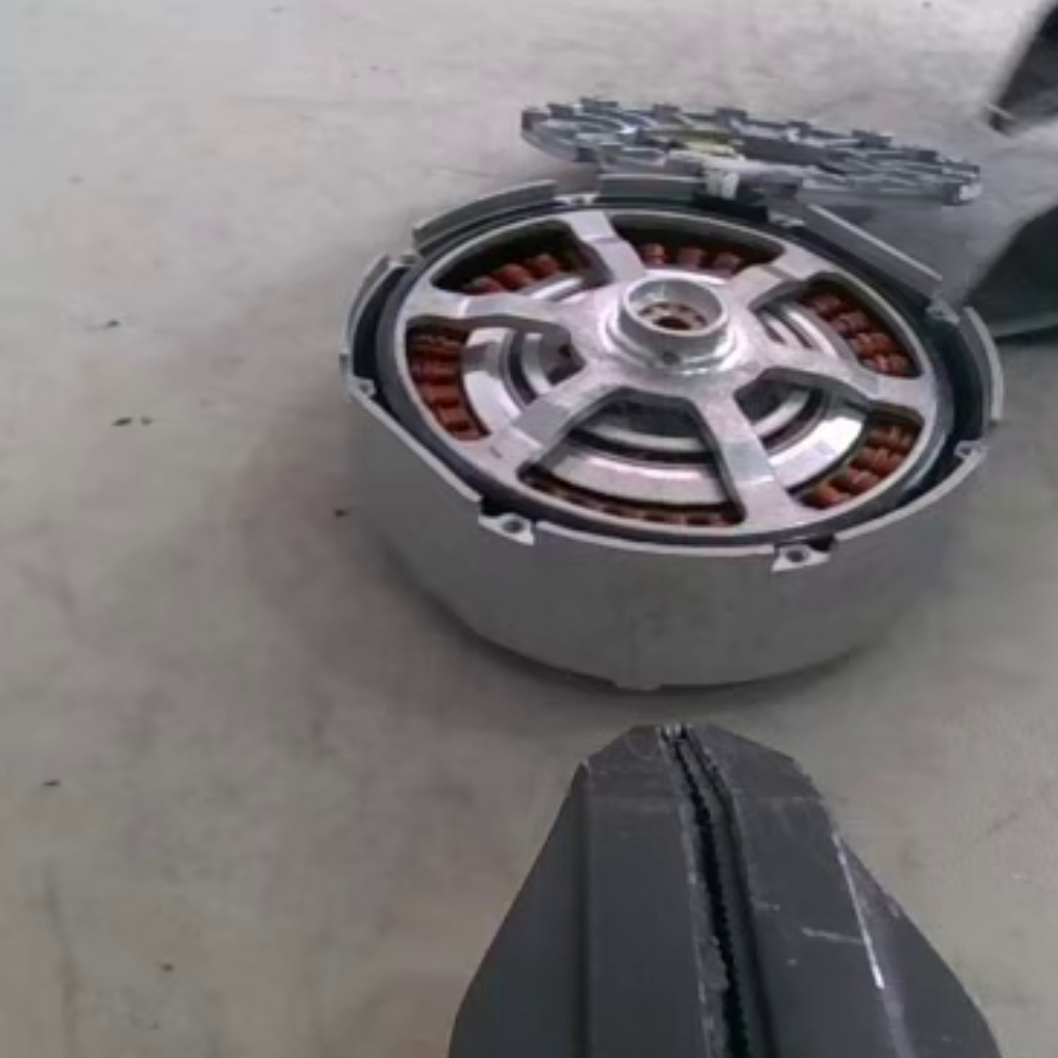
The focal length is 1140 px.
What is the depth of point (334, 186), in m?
0.23
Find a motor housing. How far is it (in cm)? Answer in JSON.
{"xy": [665, 444], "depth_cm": 15.2}
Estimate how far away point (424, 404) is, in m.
0.15
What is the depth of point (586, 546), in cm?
13.2
